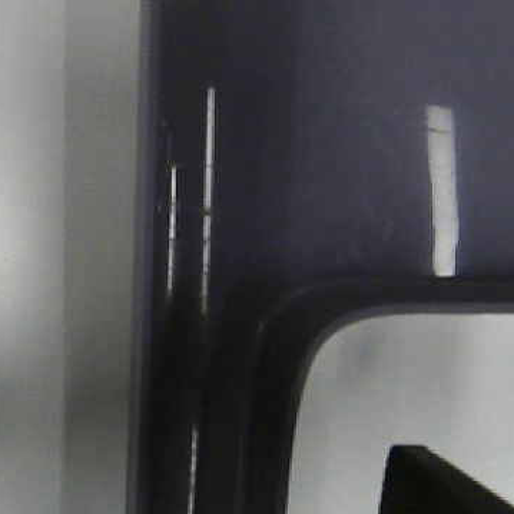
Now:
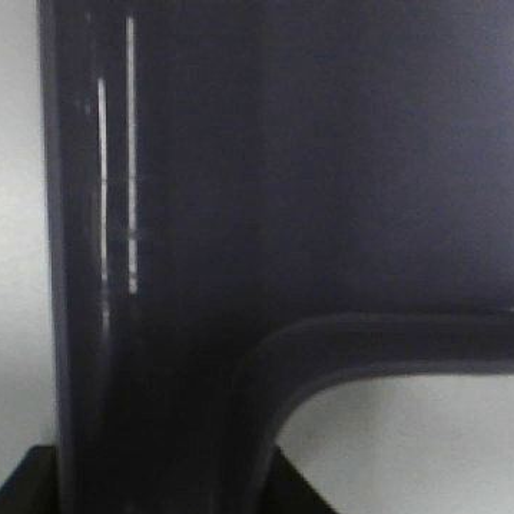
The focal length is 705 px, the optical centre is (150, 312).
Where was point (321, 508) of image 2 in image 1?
on the gripper
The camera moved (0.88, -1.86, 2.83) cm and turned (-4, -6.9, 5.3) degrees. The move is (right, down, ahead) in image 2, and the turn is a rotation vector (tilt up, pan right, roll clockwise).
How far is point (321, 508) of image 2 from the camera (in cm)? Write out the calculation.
In image 1: it moves with the camera, so can't triangulate
Estimated depth: about 9.5 cm
